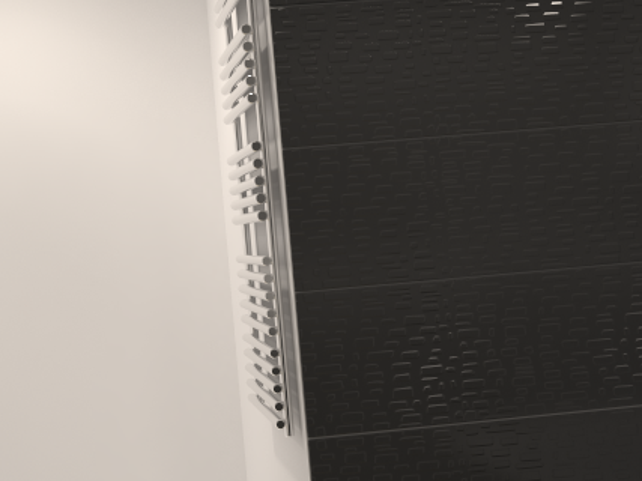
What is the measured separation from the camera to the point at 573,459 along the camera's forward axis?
269 cm

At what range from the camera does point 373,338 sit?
2.62 meters

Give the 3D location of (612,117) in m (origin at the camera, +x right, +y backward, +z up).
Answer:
(0.58, -2.70, 0.25)

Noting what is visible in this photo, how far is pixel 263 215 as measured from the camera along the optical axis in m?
2.64

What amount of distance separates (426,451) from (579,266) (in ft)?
1.56

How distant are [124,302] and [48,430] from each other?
0.41m

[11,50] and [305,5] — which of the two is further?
[11,50]

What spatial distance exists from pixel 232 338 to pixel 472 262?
4.15 ft

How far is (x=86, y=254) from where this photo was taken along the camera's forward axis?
3698mm

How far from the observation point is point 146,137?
147 inches

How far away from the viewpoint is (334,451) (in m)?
2.61

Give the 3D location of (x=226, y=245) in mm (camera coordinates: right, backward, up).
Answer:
(-268, -3765, -14)

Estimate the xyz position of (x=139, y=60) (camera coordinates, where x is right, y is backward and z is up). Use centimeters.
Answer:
(-51, -373, 51)

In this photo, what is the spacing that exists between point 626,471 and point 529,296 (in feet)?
1.27

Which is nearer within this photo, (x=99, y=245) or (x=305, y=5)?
(x=305, y=5)

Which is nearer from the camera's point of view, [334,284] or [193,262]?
[334,284]

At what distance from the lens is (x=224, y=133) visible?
3.57 m

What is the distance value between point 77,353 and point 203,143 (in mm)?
687

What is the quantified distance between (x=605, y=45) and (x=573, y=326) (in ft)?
1.85

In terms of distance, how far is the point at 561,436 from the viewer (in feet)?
8.80

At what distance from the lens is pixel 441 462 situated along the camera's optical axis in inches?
104
